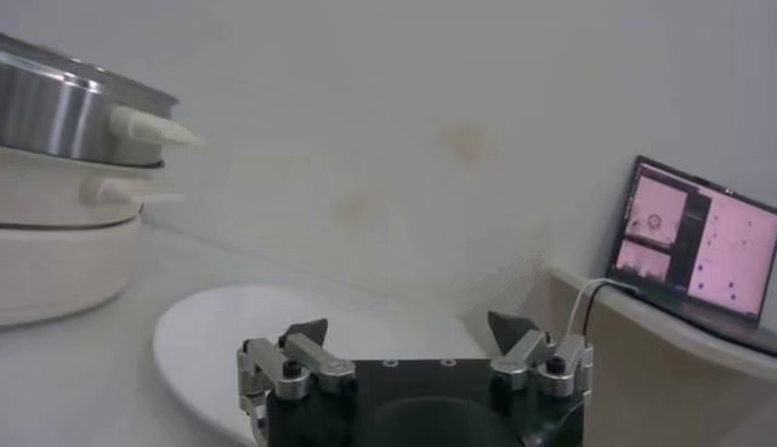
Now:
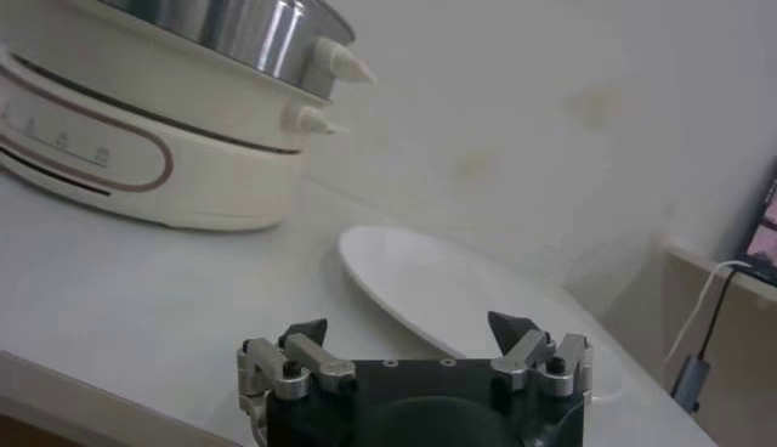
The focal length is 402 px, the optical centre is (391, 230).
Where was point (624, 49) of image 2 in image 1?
[485, 88]
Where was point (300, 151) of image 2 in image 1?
[130, 219]
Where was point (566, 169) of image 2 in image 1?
[447, 203]
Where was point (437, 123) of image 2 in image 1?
[316, 168]
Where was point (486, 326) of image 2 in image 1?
hidden
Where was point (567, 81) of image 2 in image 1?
[437, 121]
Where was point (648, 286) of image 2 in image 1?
[538, 306]
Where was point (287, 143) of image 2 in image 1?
[99, 218]
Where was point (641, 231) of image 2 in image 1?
[524, 255]
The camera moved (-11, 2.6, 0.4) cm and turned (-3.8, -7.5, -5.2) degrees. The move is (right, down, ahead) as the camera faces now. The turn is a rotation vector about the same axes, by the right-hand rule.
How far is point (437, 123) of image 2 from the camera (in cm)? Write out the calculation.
Match in image 1: (316, 168)
Lens distortion: small
Corrected for the turn = (316, 168) rotated by (3.8, 7.5, 5.2) degrees = (376, 137)
Parallax in x = 376 - 437 = -61 px
Pixels from centre = 376 - 391 = -15 px
Depth = (focal length * move right - pixels from centre * move ahead) / parallax = (402 * (-11) - (-15) * 0.4) / (-61) = (-4422 - (-6)) / (-61) = -4416 / (-61) = 72.4 cm
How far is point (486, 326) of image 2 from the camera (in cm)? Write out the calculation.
Match in image 1: hidden, so can't triangulate
Depth ≈ 40.8 cm
